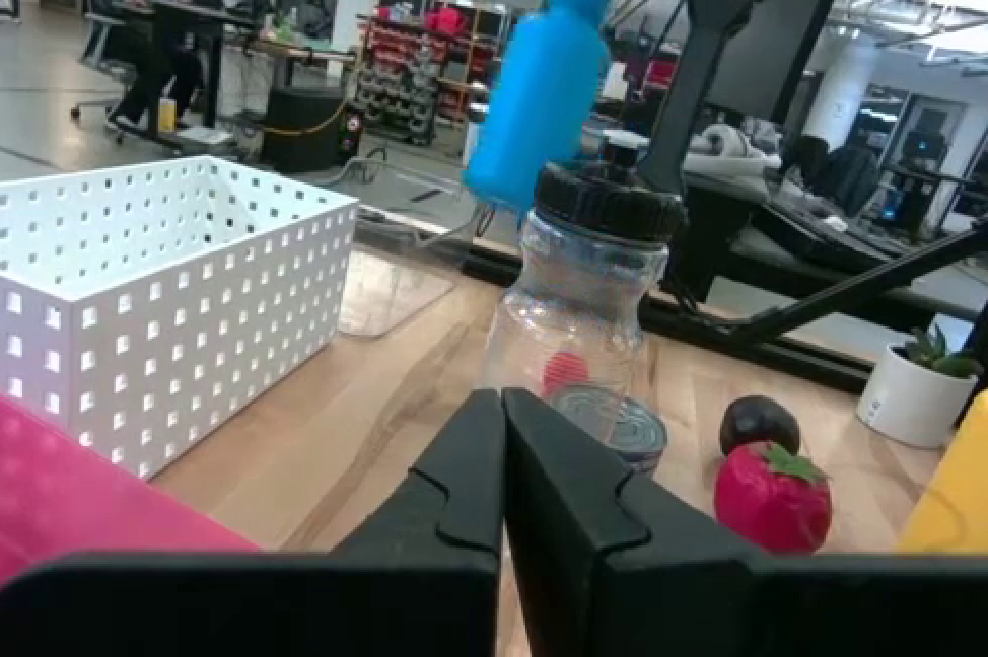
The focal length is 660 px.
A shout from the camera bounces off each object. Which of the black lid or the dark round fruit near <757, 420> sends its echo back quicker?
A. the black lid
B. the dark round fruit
A
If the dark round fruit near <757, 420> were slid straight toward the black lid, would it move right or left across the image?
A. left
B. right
A
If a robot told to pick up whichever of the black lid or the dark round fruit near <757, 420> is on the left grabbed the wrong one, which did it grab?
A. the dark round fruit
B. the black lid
A
